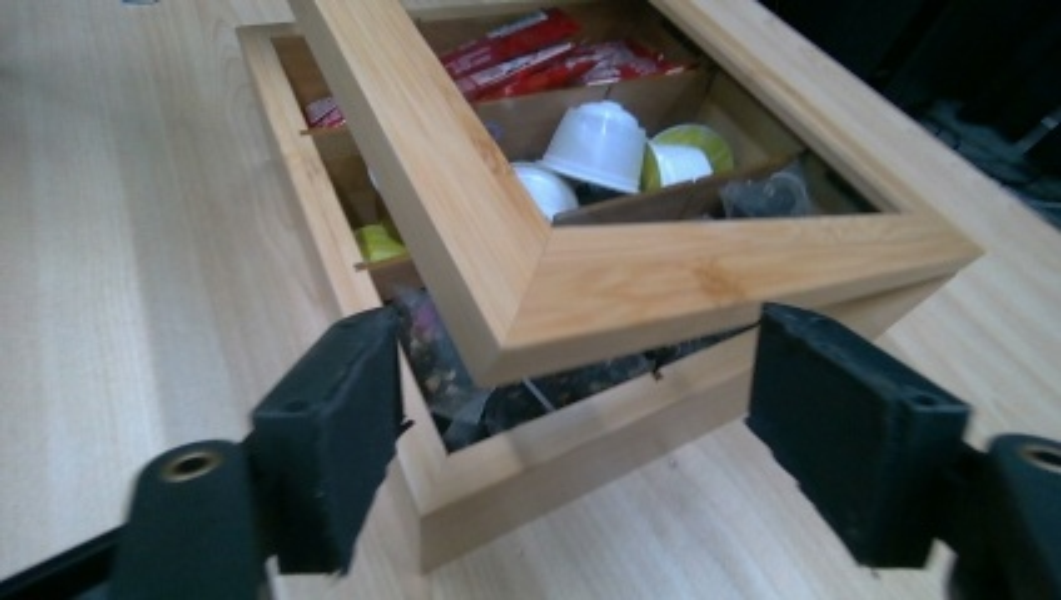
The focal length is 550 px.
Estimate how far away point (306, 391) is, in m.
0.067
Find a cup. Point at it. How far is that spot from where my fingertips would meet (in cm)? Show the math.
Where the fingertips would meet: at (572, 331), depth ≈ 11.2 cm
Cup: at (594, 153), depth ≈ 23.4 cm
Forward = object depth - fingertip depth = 23.4 - 11.2 = 12.2 cm
Right of the fingertips ≈ 1.9 cm
Down from the fingertips ≈ -6.9 cm
Total distance = √(forward² + right² + down²) = √(12.2² + 1.9² + (-6.9)²) = 14.1 cm
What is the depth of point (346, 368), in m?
0.073
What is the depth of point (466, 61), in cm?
26.8
